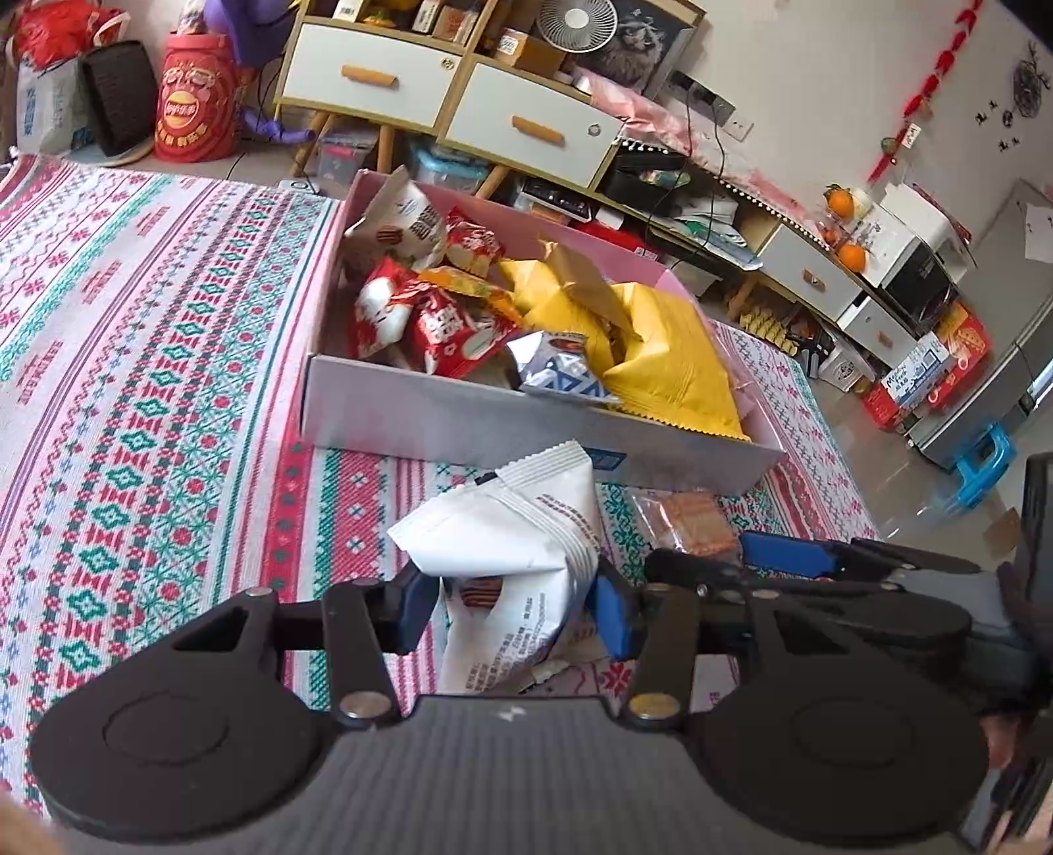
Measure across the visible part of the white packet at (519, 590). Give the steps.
True size: about 5.3 cm
Edges: (480, 485), (545, 656)
Apparent size = sqrt((545 - 480)^2 + (656 - 485)^2) = 183 px
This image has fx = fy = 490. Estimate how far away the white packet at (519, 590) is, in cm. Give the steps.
Depth = focal length * true size / apparent size = 490 * 5.3 / 183 = 14.2 cm
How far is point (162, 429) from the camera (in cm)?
16.2
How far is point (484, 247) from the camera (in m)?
0.279
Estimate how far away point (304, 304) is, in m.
0.240
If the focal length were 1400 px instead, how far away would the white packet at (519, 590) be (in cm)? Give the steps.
Depth = focal length * true size / apparent size = 1400 * 5.3 / 183 = 40.5 cm
